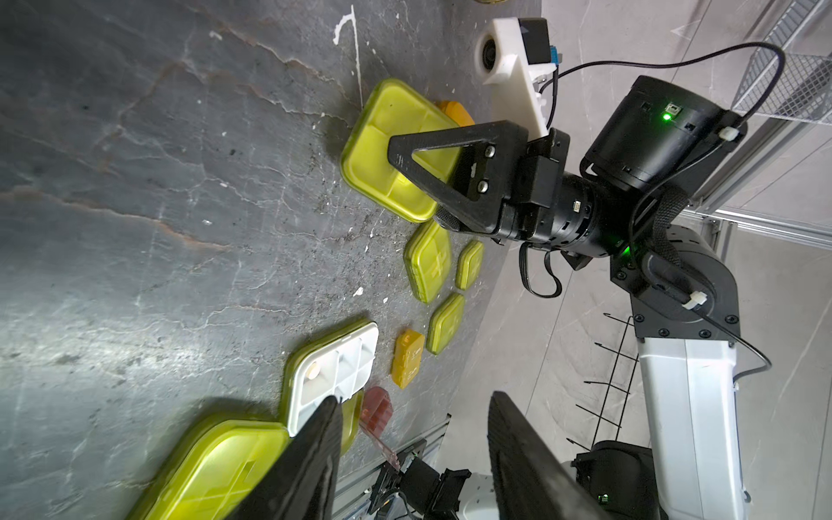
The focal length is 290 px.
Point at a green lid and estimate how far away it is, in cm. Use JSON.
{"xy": [446, 320], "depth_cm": 44.2}
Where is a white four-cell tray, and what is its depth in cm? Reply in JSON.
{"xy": [333, 372], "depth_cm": 22.8}
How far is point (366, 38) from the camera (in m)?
0.187
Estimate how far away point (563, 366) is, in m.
0.757
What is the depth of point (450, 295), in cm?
48.8
